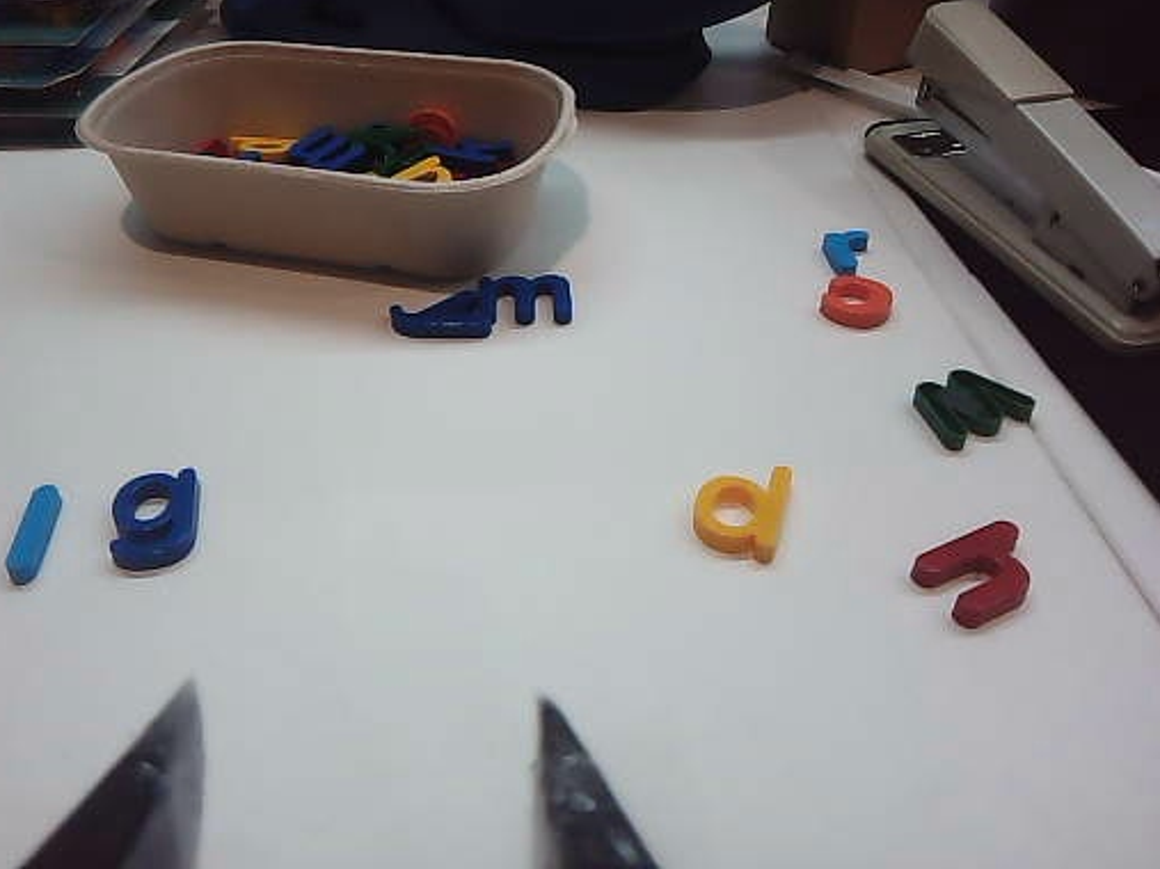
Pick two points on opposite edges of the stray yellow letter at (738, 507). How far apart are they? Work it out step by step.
Real span ~ 2.4 cm
Opposite edges: (693, 498), (785, 517)
Span in pixels = sqrt((785 - 693)**2 + (517 - 498)**2) = 94 px
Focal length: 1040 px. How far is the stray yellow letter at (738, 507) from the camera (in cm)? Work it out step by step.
Depth = focal length * real span / span in pixels = 1040 * 2.4 / 94 = 26.6 cm
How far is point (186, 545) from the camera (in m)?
0.282
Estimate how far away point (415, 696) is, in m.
0.244
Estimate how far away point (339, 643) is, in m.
0.256
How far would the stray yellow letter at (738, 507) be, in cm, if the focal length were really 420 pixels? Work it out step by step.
Depth = focal length * real span / span in pixels = 420 * 2.4 / 94 = 10.7 cm
